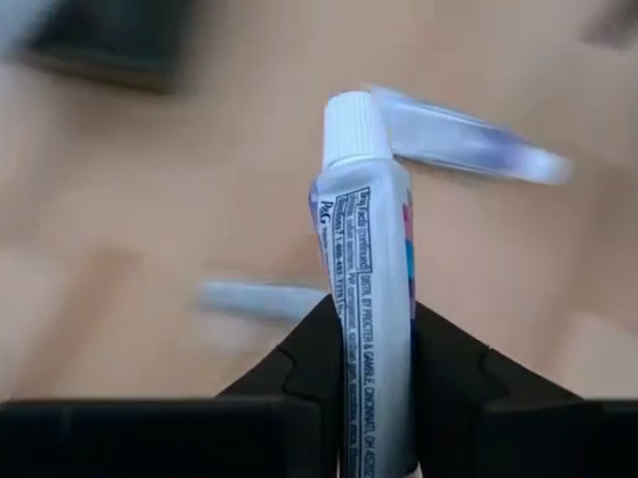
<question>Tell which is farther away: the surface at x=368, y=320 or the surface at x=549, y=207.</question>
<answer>The surface at x=549, y=207</answer>
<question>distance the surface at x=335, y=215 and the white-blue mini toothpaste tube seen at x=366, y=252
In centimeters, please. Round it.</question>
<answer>Roughly 1cm</answer>
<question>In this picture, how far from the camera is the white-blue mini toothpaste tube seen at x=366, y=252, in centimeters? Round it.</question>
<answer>Roughly 9cm</answer>
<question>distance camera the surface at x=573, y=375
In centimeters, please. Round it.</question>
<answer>Roughly 21cm</answer>
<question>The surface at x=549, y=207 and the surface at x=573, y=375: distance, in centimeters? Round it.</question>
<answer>Roughly 8cm</answer>
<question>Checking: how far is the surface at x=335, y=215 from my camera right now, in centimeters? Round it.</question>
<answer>Roughly 9cm</answer>
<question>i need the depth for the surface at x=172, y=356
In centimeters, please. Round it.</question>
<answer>Roughly 20cm</answer>
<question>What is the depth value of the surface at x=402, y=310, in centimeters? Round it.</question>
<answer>Roughly 8cm</answer>
